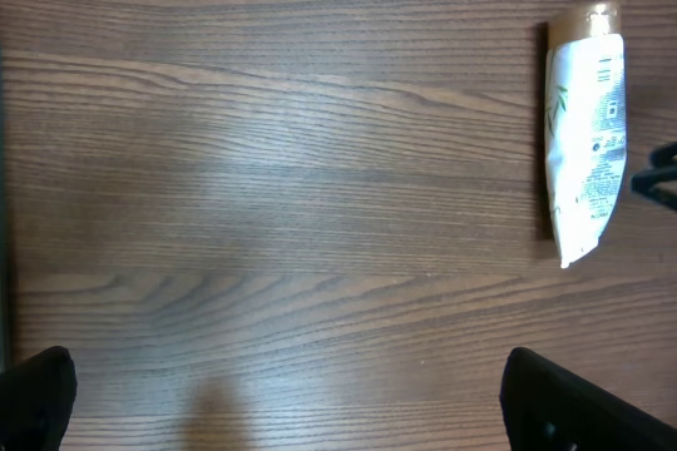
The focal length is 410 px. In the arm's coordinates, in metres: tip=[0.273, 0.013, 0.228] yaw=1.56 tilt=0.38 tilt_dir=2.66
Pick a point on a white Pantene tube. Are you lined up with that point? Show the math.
White Pantene tube: pixel (584, 102)
Where the gripper would land: (227, 233)
Offset right in the image ~ 0.284 m
Offset up in the image ~ 0.108 m
Image right, in the arm's axes = (cos(yaw), sin(yaw)) = (cos(1.56), sin(1.56)) = (0.011, 1.000)
Image up, in the arm's axes = (-sin(yaw), cos(yaw)) = (-1.000, 0.011)
Move = offset right * image right + offset up * image up = 0.284 * (0.011, 1.000) + 0.108 * (-1.000, 0.011) = (-0.105, 0.285) m
New position = tip + move = (0.273, 0.013) + (-0.105, 0.285) = (0.168, 0.298) m
Length of the move = sqrt((-0.105)**2 + 0.285**2) = 0.304 m
Lined up (within 0.02 m)? 0.304 >= 0.02, so no
